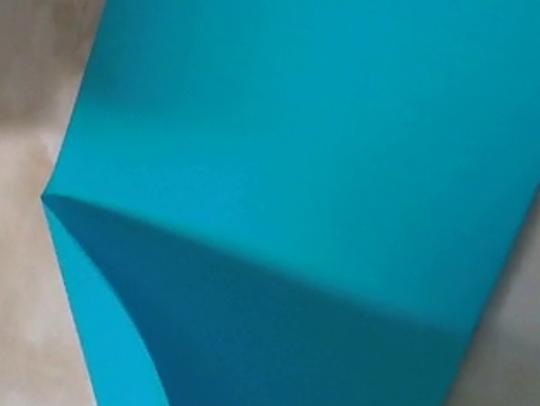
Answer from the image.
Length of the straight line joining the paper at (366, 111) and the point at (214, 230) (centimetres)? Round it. 4
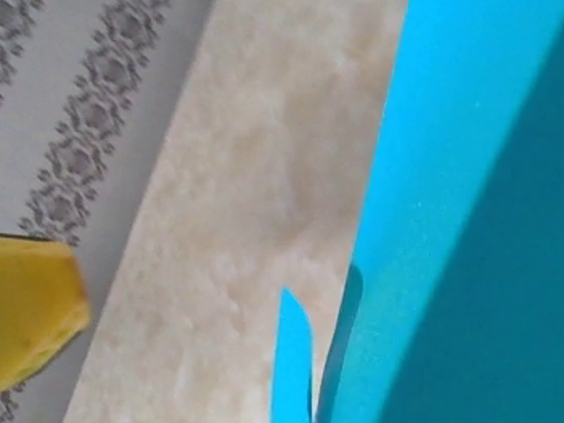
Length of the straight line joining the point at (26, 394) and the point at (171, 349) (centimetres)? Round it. 30
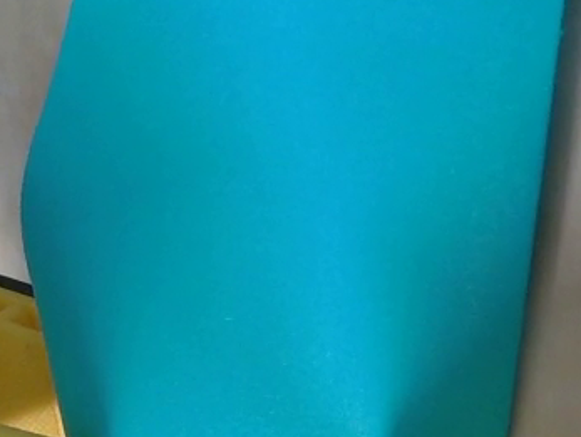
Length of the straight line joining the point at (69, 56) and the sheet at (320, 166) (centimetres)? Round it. 7
